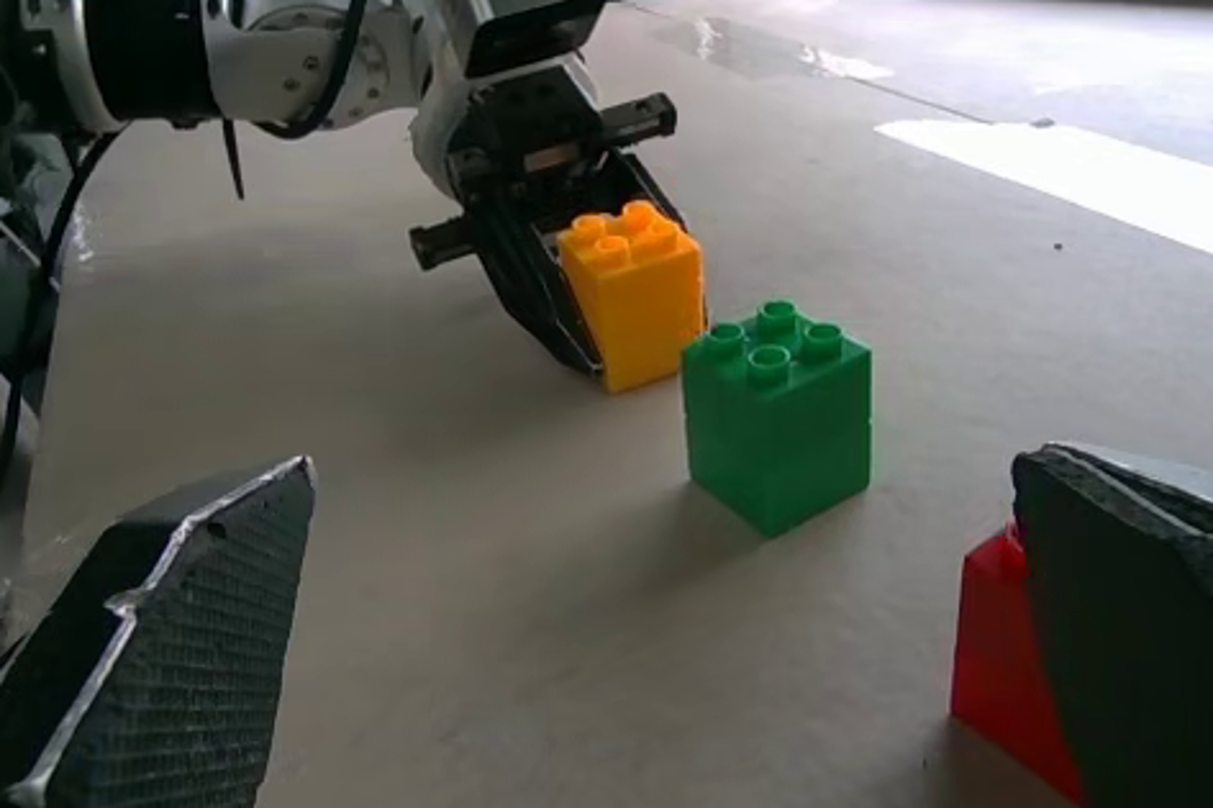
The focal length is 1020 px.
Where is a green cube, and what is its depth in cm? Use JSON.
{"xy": [780, 386], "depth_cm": 21.2}
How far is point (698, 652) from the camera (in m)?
0.20
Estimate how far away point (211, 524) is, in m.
0.08
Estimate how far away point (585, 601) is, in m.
0.21
